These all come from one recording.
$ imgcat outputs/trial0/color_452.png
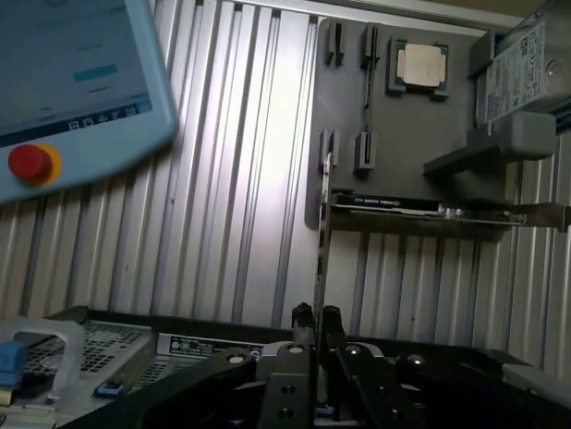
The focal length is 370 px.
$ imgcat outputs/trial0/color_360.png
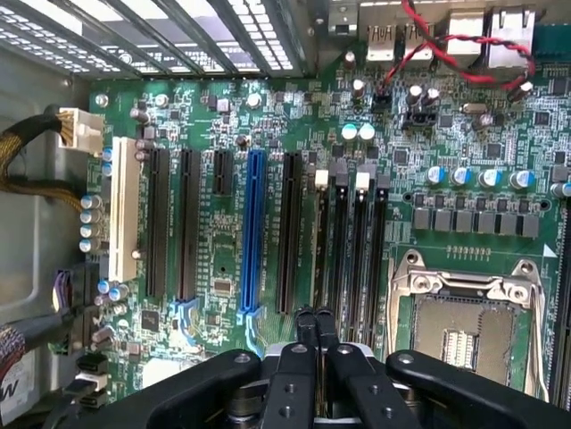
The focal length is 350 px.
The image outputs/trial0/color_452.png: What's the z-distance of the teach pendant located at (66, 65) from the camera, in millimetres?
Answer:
325 mm.
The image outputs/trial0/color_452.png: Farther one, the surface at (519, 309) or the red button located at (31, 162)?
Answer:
The surface at (519, 309).
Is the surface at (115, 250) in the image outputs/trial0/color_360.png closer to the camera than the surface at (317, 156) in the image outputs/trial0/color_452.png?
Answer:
Yes.
